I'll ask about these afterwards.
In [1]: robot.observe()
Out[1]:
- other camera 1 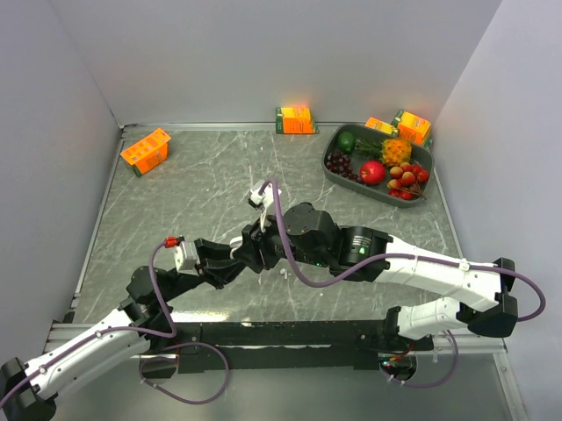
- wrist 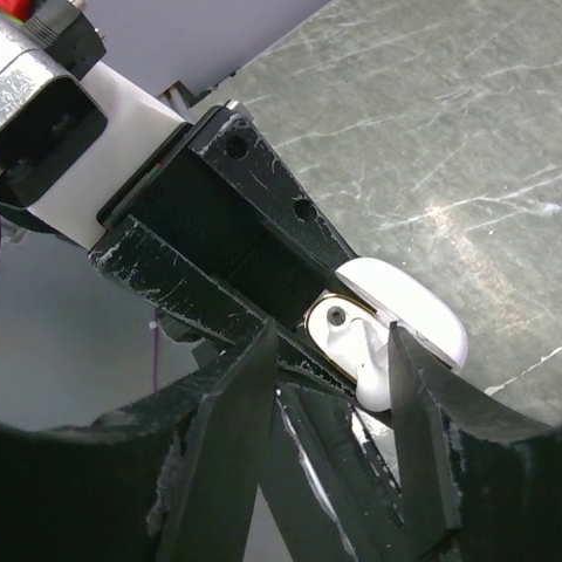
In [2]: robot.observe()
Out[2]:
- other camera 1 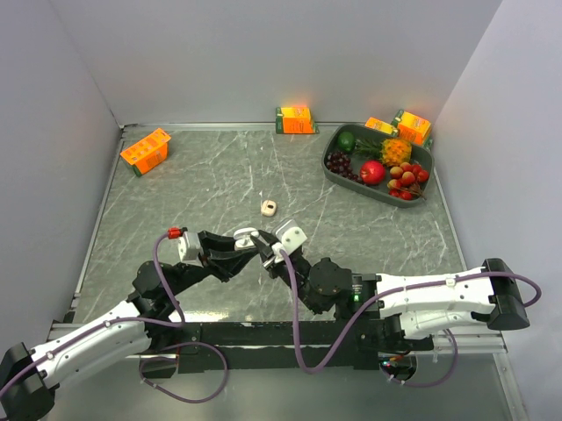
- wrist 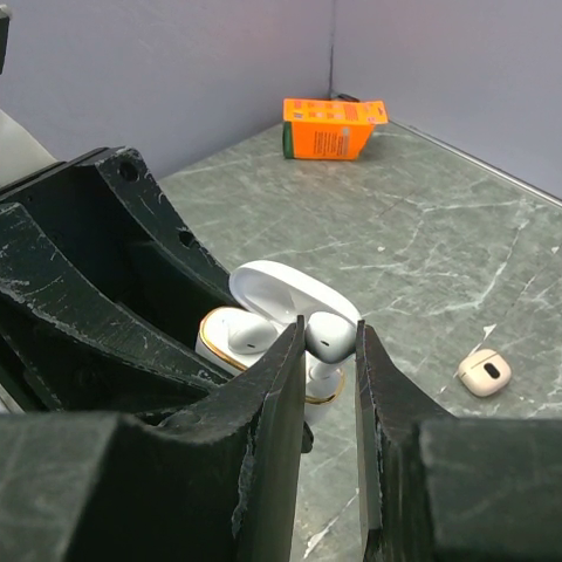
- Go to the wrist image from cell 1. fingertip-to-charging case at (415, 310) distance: 0.028m
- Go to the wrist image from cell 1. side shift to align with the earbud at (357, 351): Right: 0.009m
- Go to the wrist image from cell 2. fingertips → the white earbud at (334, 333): 0.008m
